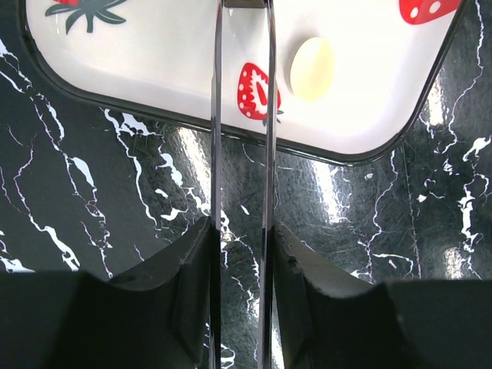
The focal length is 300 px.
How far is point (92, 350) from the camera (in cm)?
3.8
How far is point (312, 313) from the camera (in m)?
0.062
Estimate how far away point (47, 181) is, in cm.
24.3
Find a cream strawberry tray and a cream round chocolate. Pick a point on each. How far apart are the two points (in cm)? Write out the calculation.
Cream strawberry tray: pixel (137, 57), depth ≈ 20.1 cm
Cream round chocolate: pixel (313, 64), depth ≈ 20.1 cm
Difference in the image plane ≈ 11.9 cm
Depth difference = 20.1 - 20.1 = 0.0 cm
Total distance = √(difference in the image plane² + depth difference²) = √(11.9² + 0.0²) = 11.9 cm
